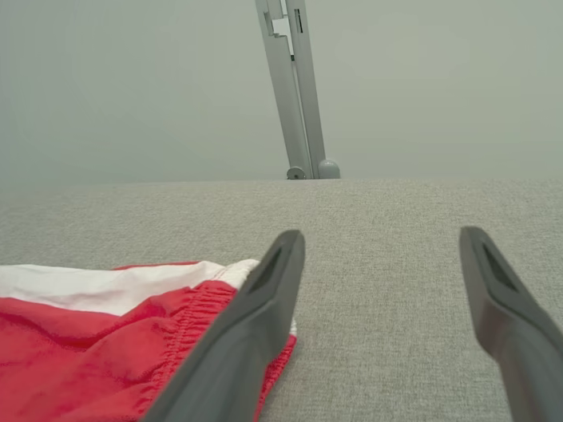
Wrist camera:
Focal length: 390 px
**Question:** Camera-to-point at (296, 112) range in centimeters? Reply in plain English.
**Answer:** About 70.9 cm from the camera.

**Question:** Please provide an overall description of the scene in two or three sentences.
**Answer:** A red and white piece of fabric, which appears to be a garment, lies crumpled on a grey textured surface at the lower left. Two grey gripper fingers extend into the view from the bottom edge. Behind the surface are a plain pale wall or panel and a silvery-grey metal post.

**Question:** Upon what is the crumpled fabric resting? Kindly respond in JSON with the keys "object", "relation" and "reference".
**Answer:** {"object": "crumpled fabric", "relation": "on", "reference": "grey textured surface"}

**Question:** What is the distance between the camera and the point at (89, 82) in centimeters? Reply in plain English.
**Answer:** 78.5 cm.

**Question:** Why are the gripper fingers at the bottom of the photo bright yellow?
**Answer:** They are grey, not yellow.

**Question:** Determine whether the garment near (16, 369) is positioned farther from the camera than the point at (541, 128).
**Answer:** No.

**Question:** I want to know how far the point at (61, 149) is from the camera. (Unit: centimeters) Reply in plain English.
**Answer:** The depth is 88.7 cm.

